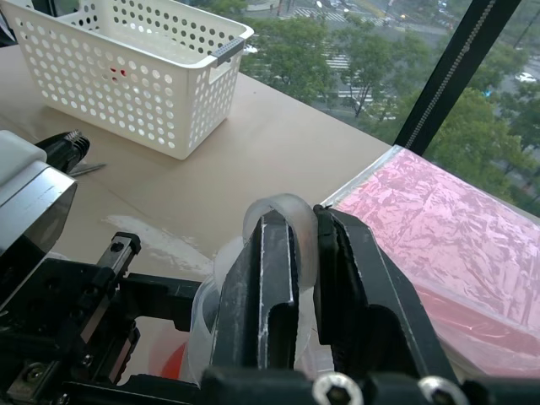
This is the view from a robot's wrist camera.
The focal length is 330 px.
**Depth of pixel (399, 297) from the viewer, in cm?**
6.4 cm

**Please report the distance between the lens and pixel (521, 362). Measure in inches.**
10.7 in

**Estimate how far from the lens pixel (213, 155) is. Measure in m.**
0.403 m

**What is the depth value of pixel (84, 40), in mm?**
335 mm

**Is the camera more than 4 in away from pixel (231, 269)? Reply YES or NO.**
NO

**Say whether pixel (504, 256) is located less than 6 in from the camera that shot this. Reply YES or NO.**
NO

